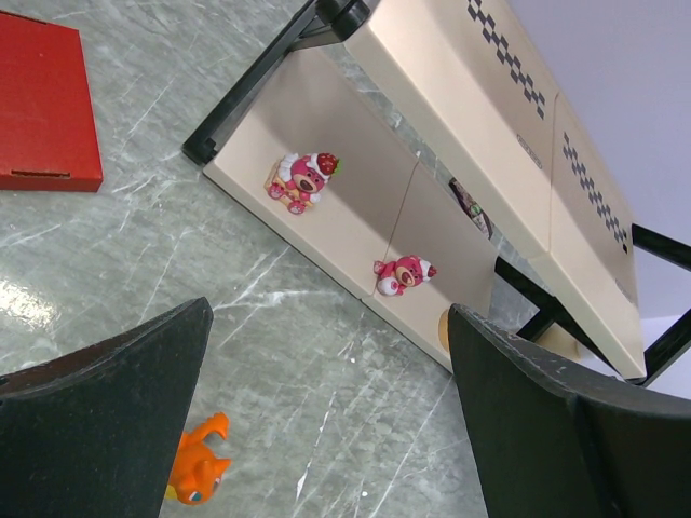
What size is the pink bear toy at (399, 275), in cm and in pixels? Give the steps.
Actual size ≈ 6.6 cm
Edge pixels: (377, 280), (435, 269)
Size in the image = √((435 − 377)² + (280 − 269)²) = 59 px
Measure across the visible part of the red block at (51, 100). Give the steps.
Actual size ≈ 13.1 cm
Edge pixels: (51, 24), (51, 190)
Size in the image = 190 − 24 = 166 px
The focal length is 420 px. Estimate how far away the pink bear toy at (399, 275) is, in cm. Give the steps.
Depth = focal length × actual size ÷ size in the image = 420 × 6.6 ÷ 59 = 47.0 cm
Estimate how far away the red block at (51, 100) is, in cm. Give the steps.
Depth = focal length × actual size ÷ size in the image = 420 × 13.1 ÷ 166 = 33.1 cm
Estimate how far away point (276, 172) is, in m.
0.420
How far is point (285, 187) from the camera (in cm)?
41.3
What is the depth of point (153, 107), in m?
0.392
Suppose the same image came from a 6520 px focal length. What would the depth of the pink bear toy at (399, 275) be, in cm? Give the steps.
Depth = focal length × actual size ÷ size in the image = 6520 × 6.6 ÷ 59 = 729.4 cm
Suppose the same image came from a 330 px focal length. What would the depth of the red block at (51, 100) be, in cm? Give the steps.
Depth = focal length × actual size ÷ size in the image = 330 × 13.1 ÷ 166 = 26.0 cm
